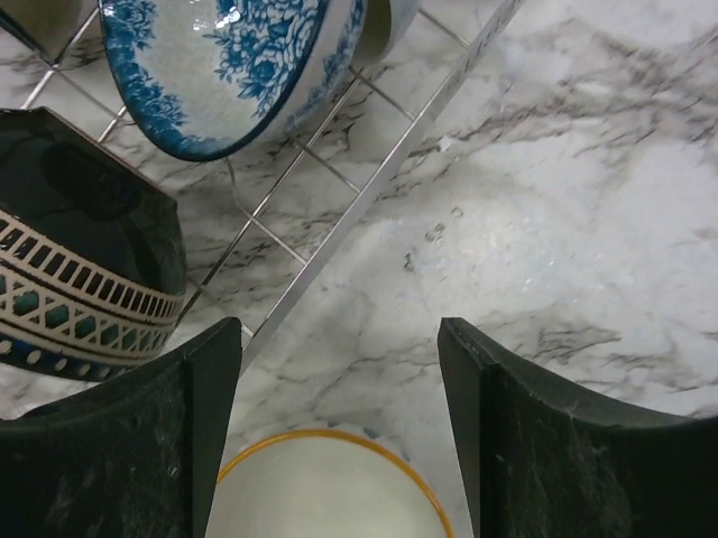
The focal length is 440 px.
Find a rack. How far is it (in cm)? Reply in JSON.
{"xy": [365, 191], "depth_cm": 23.3}
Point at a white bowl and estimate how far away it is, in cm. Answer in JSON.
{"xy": [320, 482], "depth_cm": 20.8}
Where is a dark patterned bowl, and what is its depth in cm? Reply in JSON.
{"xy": [93, 269], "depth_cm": 12.7}
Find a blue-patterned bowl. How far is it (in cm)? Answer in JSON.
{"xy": [215, 75], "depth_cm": 18.8}
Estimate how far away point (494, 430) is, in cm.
9.2
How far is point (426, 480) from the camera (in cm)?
22.3
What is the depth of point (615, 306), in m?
0.218
